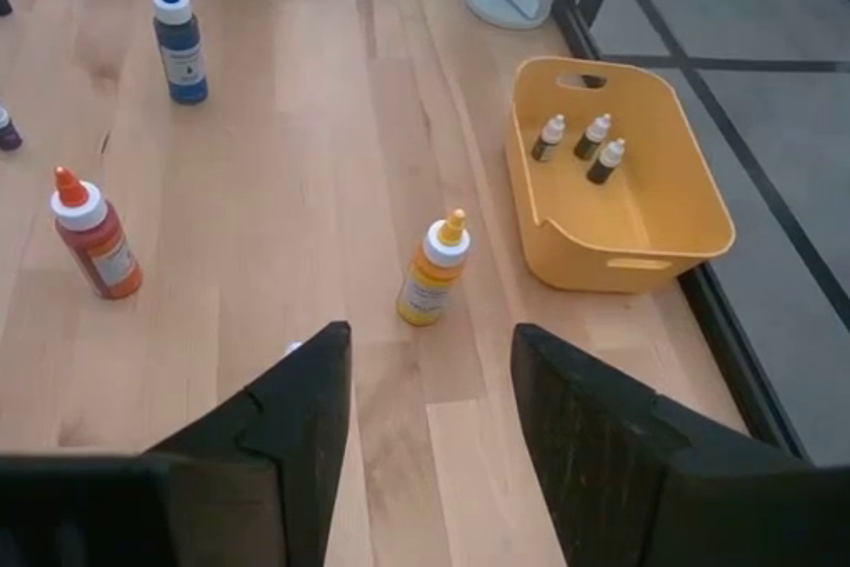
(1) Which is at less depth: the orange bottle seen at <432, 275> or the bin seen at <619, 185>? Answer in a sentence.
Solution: Between the orange bottle seen at <432, 275> and the bin seen at <619, 185>, the one that comes first in depth is the orange bottle.
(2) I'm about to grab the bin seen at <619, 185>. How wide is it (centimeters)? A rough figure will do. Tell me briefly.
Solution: The bin seen at <619, 185> is approximately 15 centimeters in width.
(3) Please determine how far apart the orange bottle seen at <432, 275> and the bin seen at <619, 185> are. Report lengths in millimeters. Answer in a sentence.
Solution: The direct distance between the orange bottle seen at <432, 275> and the bin seen at <619, 185> works out to 261 millimeters.
